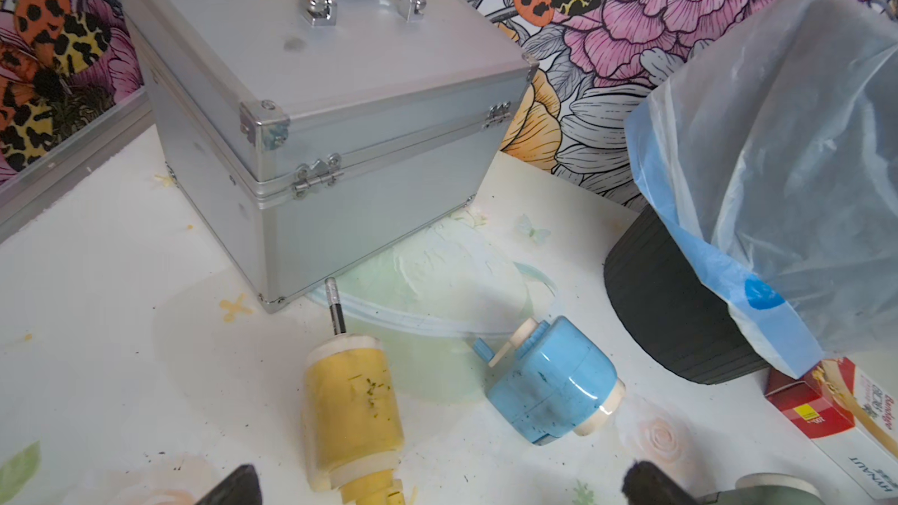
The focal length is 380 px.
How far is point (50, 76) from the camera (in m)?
0.334
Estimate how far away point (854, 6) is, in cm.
22.8
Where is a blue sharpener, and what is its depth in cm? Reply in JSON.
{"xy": [549, 382], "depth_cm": 25.5}
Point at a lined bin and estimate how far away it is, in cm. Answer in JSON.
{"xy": [825, 152], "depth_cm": 23.4}
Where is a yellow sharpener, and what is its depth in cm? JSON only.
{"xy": [351, 408], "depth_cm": 18.8}
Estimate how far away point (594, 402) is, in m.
0.249
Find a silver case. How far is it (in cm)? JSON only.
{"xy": [319, 124], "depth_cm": 19.5}
